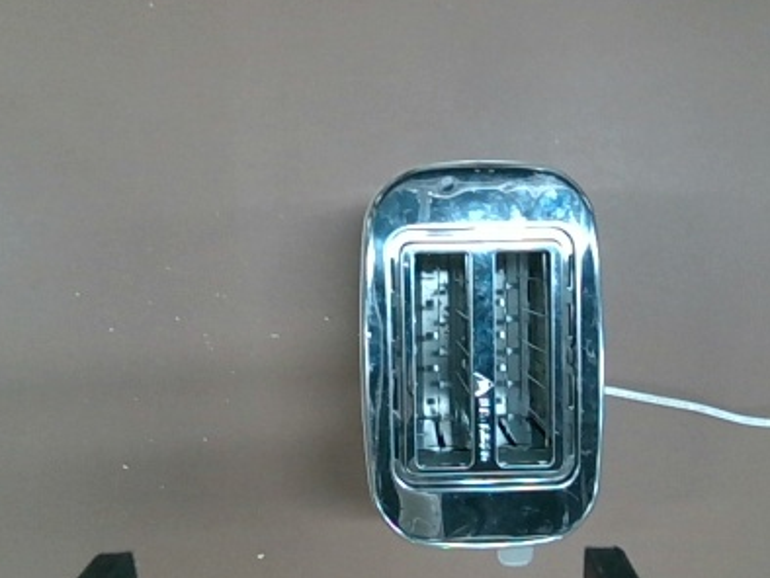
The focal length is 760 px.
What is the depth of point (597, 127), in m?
0.653
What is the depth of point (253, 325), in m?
0.656
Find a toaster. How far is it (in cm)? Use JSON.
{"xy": [481, 356], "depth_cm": 48.3}
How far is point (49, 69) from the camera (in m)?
0.651
